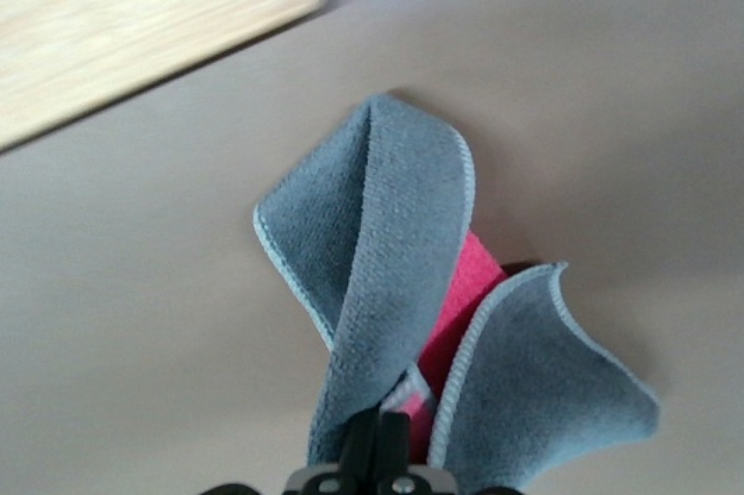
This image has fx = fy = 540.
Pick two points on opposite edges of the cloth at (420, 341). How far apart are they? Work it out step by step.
Physical size ≈ 15.1 cm
Edges: (298, 165), (520, 484)
Size in pixels = √((520 - 298)² + (484 - 165)²) = 389 px
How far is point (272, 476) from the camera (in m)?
0.297
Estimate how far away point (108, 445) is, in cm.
28.7
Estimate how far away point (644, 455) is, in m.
0.293
